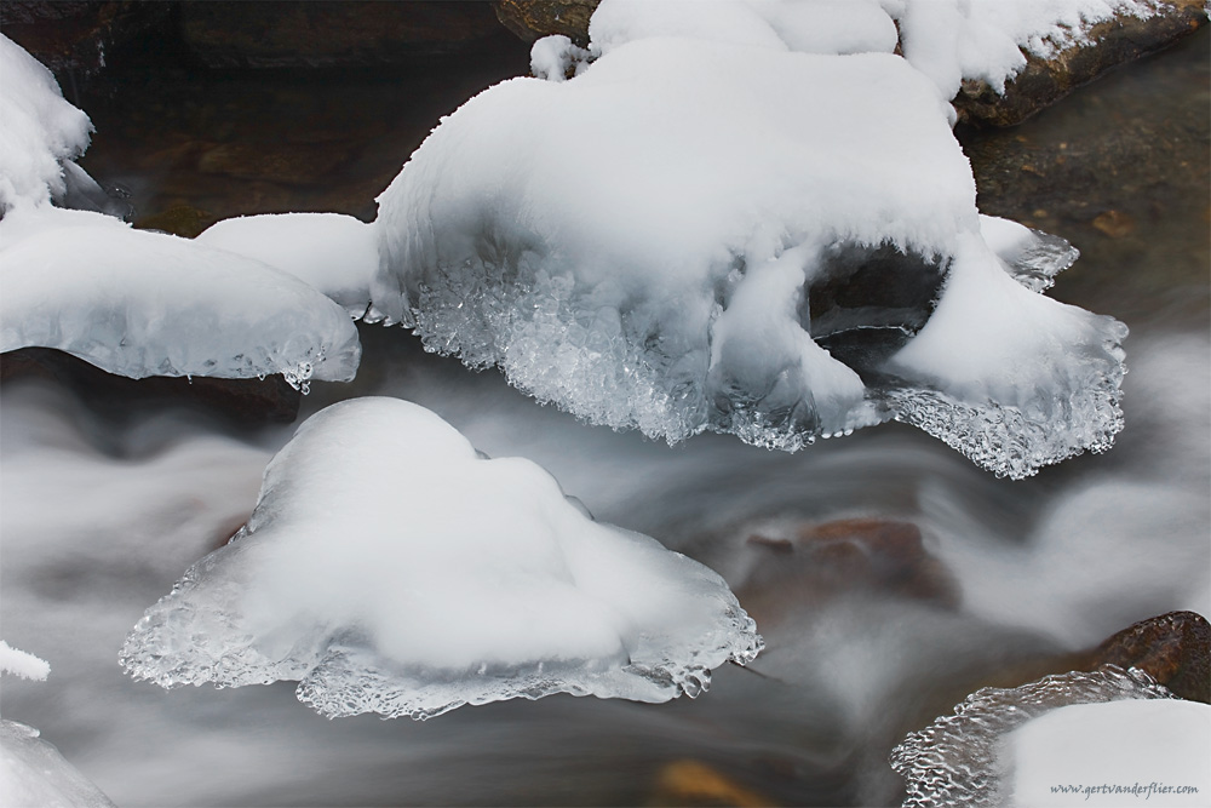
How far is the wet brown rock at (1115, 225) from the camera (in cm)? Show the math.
Edge pixels: (1092, 224), (1133, 224)
True size ~ 16.5 cm
Size in the image = 1133 - 1092 = 41 px
Focal length ~ 1030 px
Depth = focal length * true size / size in the image = 1030 * 16.5 / 41 = 414.5 cm
